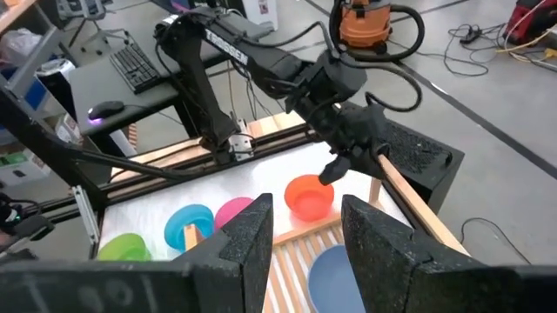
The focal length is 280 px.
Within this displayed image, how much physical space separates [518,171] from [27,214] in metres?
2.35

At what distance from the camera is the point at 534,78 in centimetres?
228.3

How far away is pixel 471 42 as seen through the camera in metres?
2.85

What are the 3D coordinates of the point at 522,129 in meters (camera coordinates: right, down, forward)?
(1.654, -0.193, 1.913)

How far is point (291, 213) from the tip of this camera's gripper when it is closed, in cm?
60.2

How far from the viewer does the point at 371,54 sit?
9.771 feet

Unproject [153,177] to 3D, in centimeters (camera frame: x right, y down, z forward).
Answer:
(-39.0, 6.0, 85.5)

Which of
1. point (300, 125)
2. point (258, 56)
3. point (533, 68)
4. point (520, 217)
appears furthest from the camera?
point (533, 68)

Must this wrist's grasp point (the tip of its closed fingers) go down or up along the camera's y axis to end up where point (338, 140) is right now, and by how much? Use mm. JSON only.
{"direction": "up", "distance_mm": 48}

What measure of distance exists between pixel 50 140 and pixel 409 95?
244.6cm

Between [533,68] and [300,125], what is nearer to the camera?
[300,125]

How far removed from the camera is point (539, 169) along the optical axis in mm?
1669

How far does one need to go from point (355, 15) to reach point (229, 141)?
10.685 feet

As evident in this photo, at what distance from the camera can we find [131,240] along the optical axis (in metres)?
0.68

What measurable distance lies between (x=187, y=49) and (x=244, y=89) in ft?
7.39

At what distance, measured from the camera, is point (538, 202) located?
153.0 centimetres

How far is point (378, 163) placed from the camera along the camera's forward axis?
19.69 inches

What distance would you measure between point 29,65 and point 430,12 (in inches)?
167.09

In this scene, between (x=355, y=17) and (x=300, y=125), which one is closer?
(x=300, y=125)

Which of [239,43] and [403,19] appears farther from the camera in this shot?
[403,19]

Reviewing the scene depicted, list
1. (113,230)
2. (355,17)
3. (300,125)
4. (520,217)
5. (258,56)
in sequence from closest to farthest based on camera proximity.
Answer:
1. (258,56)
2. (113,230)
3. (300,125)
4. (520,217)
5. (355,17)

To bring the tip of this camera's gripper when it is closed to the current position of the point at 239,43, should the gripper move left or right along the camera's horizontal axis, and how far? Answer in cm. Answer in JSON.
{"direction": "left", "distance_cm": 8.3}

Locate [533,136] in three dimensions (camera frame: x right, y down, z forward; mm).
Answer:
(1675, -141, 1857)

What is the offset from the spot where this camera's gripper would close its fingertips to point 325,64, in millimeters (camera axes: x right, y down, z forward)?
(55, -160, 316)

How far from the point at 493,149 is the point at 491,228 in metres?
0.63

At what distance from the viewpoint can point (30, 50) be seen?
2.50 m

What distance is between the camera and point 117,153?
166.5cm
